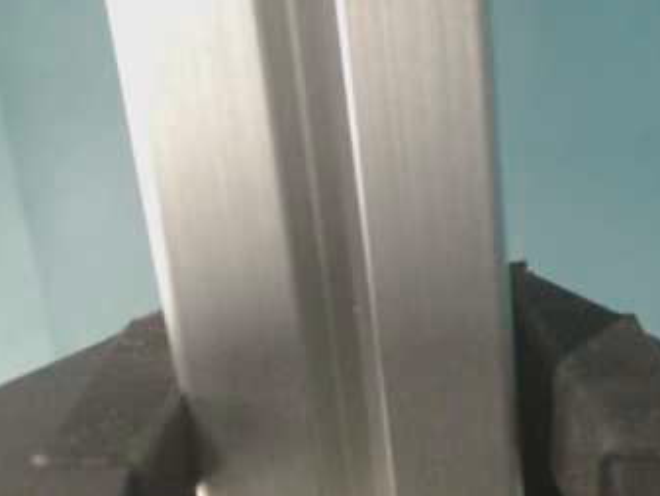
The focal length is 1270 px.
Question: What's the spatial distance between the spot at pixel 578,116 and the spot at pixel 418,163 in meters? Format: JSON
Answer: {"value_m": 0.380}

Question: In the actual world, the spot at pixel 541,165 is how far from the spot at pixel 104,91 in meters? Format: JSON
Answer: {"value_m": 0.170}

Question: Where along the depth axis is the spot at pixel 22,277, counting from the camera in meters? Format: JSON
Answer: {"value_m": 0.516}

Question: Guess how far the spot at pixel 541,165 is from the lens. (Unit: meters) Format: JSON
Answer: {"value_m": 0.487}

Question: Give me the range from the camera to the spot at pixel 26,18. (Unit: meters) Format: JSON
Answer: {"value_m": 0.485}

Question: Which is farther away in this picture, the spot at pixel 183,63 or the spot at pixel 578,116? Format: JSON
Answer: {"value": "spot at pixel 578,116"}

